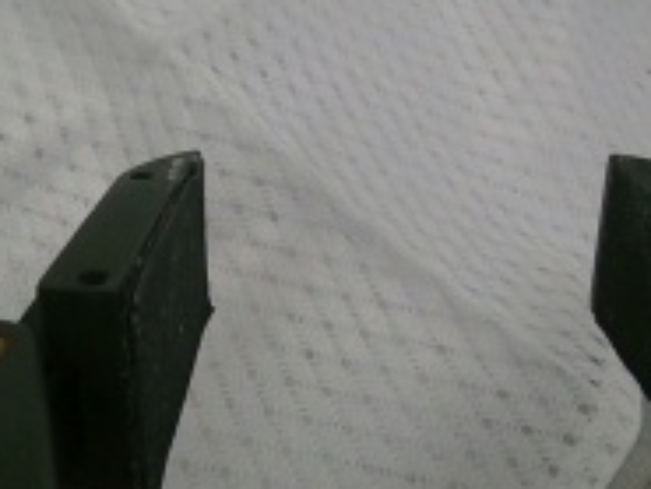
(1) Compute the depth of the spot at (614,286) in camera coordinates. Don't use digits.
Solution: ten centimetres
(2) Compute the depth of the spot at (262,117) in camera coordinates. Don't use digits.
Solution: seventeen centimetres
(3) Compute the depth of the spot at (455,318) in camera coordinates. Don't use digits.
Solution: sixteen centimetres
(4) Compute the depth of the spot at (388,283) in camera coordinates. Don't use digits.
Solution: sixteen centimetres
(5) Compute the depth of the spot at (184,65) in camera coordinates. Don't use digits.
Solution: seventeen centimetres
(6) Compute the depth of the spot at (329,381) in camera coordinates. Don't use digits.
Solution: fifteen centimetres
